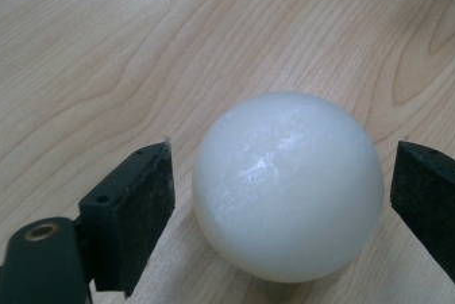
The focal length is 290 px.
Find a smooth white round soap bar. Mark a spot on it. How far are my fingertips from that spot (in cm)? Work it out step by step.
Where the fingertips would meet: pixel (277, 161), depth ~ 11.4 cm
Smooth white round soap bar: pixel (289, 180), depth ~ 9.0 cm
Forward = object depth - fingertip depth = 9.0 - 11.4 = -2.4 cm
Right of the fingertips ~ 0.2 cm
Down from the fingertips ~ 0.4 cm
Straight-line distance = sqrt(forward**2 + right**2 + down**2) = sqrt((-2.4)**2 + 0.2**2 + 0.4**2) = 2.4 cm
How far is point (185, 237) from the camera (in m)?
0.120
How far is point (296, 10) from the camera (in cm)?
16.5
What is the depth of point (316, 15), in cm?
16.4
